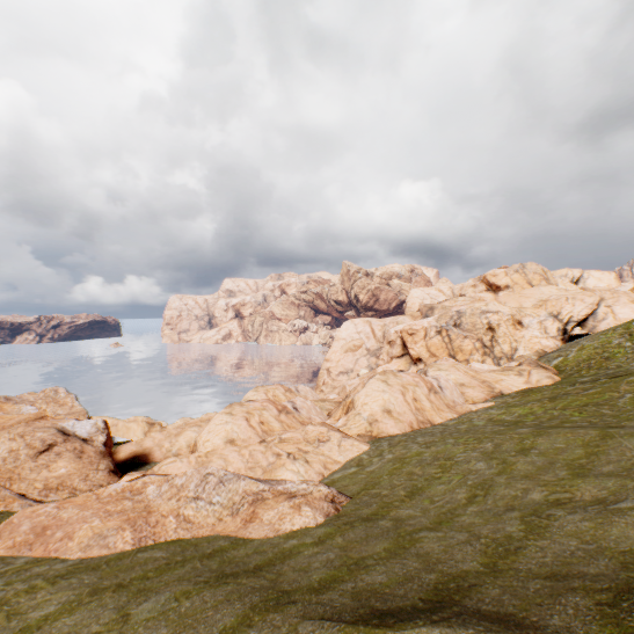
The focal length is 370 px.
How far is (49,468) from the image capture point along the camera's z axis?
29502 millimetres

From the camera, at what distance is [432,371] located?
52.7 metres

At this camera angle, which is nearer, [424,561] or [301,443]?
[424,561]

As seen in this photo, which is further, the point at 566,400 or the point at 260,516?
the point at 566,400

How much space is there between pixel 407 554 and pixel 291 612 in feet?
16.1

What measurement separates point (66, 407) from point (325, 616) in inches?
2683

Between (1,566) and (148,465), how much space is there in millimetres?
24947

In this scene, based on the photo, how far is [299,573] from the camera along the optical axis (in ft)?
35.7

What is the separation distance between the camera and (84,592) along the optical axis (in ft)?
38.1

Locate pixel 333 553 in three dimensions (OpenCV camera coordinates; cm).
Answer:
(52, 800, 1230)

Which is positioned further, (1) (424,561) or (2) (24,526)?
(2) (24,526)

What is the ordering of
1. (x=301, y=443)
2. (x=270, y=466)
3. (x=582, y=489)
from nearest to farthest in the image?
1. (x=582, y=489)
2. (x=270, y=466)
3. (x=301, y=443)

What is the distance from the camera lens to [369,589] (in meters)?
8.89

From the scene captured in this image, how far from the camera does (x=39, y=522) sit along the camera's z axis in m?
17.7

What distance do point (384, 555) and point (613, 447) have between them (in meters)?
13.7

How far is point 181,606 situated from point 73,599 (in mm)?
4840

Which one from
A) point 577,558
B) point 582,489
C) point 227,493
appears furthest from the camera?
point 227,493

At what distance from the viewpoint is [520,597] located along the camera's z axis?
7416mm

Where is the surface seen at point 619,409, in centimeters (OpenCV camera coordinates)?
(2193, 686, 2781)

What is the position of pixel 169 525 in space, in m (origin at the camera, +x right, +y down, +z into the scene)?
(-6.93, 9.84, 16.84)

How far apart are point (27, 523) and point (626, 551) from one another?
24095mm

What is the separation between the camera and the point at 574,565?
906 centimetres

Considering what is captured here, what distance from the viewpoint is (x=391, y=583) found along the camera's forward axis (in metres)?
9.12
